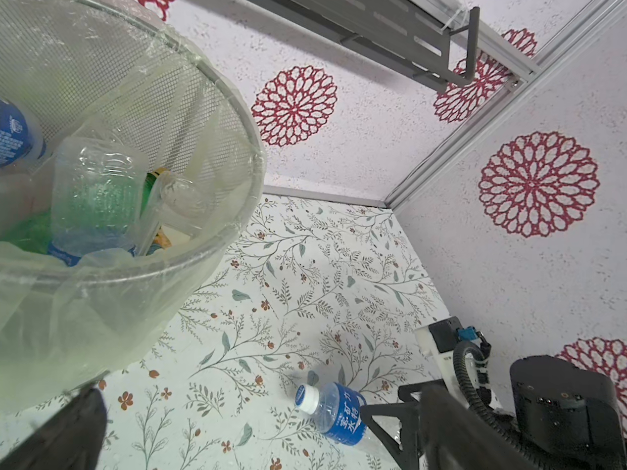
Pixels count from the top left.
- In this photo, does the blue label at pixel (x=333, y=413) lie less than 40 inches from the point the shot was taken from? Format: JSON
- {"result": true}
- How far is the blue label at pixel (x=333, y=413) to the surface at (x=470, y=173)? Measure in inches. Format: JSON
- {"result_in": 24.4}
- Find the real distance, not the image one, between the surface at (x=20, y=8) and the surface at (x=255, y=145). Measure in inches. Format: JSON
- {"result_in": 7.9}
- the depth at the surface at (x=470, y=173)? Measure in inches. Format: JSON
- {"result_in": 32.5}
- Between the surface at (x=18, y=186) and the surface at (x=431, y=273), which is at greater depth? Format: JSON
- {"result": "surface at (x=431, y=273)"}
- Which is nearer to us in this shot, the surface at (x=20, y=8) or the surface at (x=296, y=60)? Format: JSON
- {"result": "surface at (x=20, y=8)"}
- Can you tell how far the surface at (x=197, y=127) is from the camera? Measure in inches. Format: JSON
- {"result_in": 11.5}
- Please report the distance between the lens and the surface at (x=255, y=145). Measure in inches. Format: JSON
- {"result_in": 10.3}
